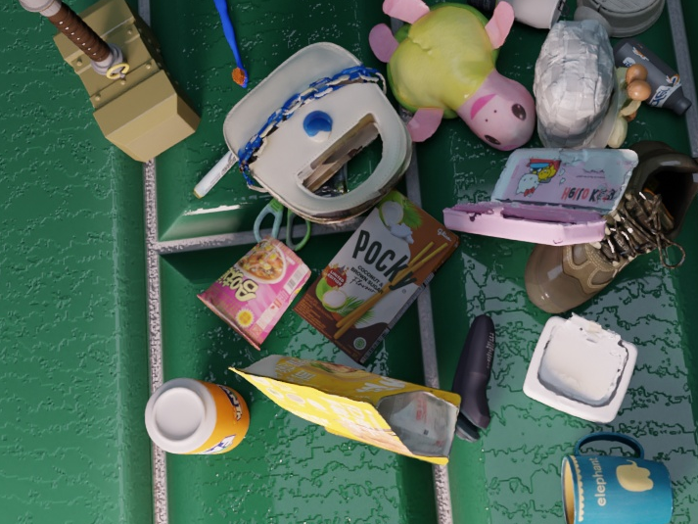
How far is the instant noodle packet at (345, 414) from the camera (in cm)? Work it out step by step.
Edges: (232, 370), (455, 426)
Actual span across the line of sight ≈ 23.6 cm
Span in the image = √((455 - 232)² + (426 - 370)²) = 230 px
Focal length ≈ 900 px
Distance from the camera = focal length × actual span / span in the image = 900 × 23.6 / 230 = 92.3 cm
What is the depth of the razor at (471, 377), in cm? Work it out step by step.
Edges: (478, 315), (470, 441)
Actual span across the line of sight ≈ 14.2 cm
Span in the image = √((478 - 470)² + (441 - 315)²) = 126 px
Distance from the camera = focal length × actual span / span in the image = 900 × 14.2 / 126 = 101.4 cm
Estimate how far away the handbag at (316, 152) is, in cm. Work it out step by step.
Edges: (268, 75), (378, 202)
Actual span across the line of sight ≈ 19.5 cm
Span in the image = √((378 - 268)² + (202 - 75)²) = 168 px
Distance from the camera = focal length × actual span / span in the image = 900 × 19.5 / 168 = 104.5 cm
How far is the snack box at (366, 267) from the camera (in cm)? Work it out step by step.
Edges: (425, 211), (326, 338)
Actual span across the line of sight ≈ 18.9 cm
Span in the image = √((425 - 326)² + (338 - 211)²) = 161 px
Distance from the camera = focal length × actual span / span in the image = 900 × 18.9 / 161 = 105.7 cm
